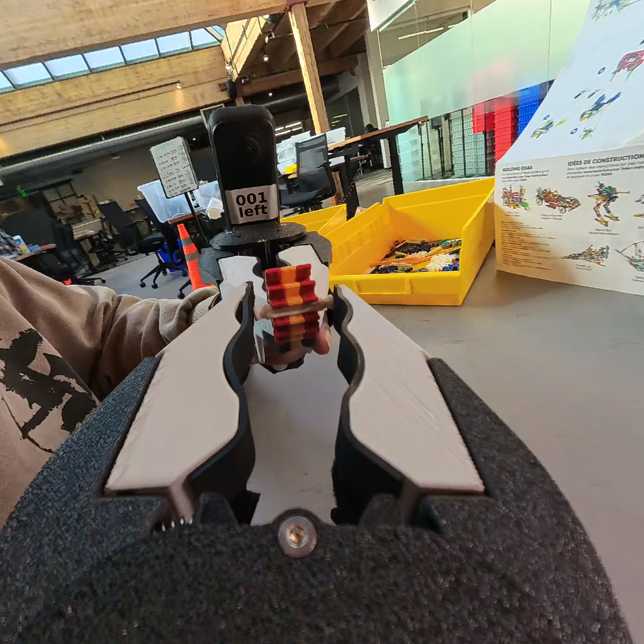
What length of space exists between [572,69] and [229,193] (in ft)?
1.496

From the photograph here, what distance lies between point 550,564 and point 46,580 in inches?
3.05

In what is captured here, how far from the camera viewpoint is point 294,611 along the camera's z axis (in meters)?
0.044

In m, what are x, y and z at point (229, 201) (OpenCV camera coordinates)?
(-0.073, -0.093, 0.252)

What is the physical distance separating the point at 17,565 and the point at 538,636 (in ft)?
0.245

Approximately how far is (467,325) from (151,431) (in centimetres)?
38.5

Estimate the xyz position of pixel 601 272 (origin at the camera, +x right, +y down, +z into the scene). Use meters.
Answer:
(0.301, -0.055, 0.390)

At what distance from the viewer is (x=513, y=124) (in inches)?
173.47

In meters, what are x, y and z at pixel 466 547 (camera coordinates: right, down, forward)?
(0.023, 0.037, 0.056)

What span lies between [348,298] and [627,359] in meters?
0.299

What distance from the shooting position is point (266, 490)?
25.6cm

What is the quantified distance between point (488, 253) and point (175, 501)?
60.6 centimetres

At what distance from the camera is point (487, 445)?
0.241ft

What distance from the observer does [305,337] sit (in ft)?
0.474

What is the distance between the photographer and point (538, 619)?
4.6cm

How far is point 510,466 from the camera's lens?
0.070 metres

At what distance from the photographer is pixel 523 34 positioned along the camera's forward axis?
12.202 ft

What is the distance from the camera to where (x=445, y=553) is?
2.03 inches
